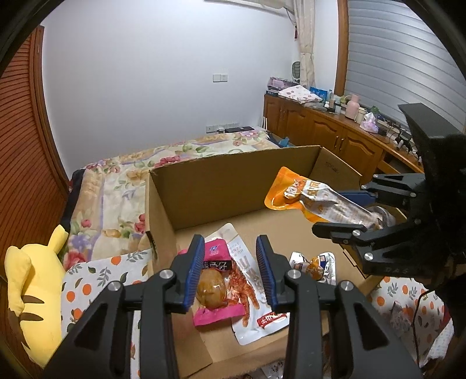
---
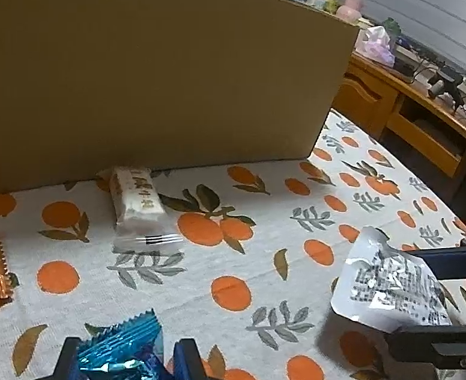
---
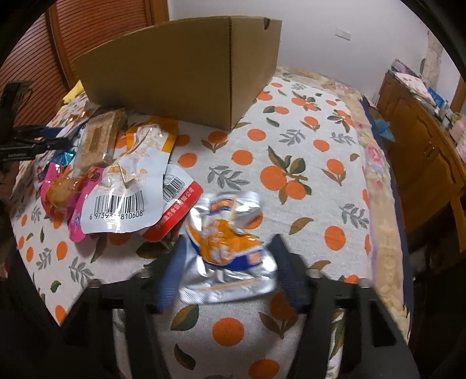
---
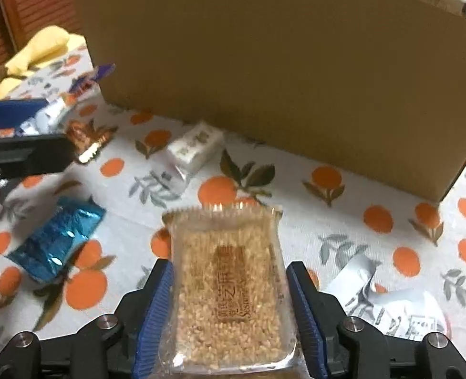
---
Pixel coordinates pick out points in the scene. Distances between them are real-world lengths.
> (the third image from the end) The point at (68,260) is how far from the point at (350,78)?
Roughly 1.44 meters.
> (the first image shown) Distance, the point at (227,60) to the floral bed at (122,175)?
1.58 meters
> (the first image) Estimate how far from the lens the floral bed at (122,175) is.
About 0.89 meters.
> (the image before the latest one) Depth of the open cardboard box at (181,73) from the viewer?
The open cardboard box at (181,73) sits about 0.14 meters away.
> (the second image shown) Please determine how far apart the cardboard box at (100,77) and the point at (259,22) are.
Somewhere around 0.10 meters.
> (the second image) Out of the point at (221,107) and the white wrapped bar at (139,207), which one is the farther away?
The point at (221,107) is the more distant one.
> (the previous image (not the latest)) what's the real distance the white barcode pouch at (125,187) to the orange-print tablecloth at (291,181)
0.13 meters or so.
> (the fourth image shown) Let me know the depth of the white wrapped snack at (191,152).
Estimated at 0.19 meters.
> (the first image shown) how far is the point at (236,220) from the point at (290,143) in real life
It's about 1.77 meters.
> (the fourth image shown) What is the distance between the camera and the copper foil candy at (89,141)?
It's about 0.21 meters away.
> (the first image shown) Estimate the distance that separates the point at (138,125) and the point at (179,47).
Best guess: 0.91 meters.
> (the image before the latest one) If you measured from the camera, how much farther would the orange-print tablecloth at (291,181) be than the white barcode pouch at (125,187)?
The orange-print tablecloth at (291,181) sits 0.05 meters further back.
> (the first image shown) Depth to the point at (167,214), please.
About 0.27 meters.
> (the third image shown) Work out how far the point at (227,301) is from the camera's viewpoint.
0.10 meters.
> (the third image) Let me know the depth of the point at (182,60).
Around 0.13 meters.
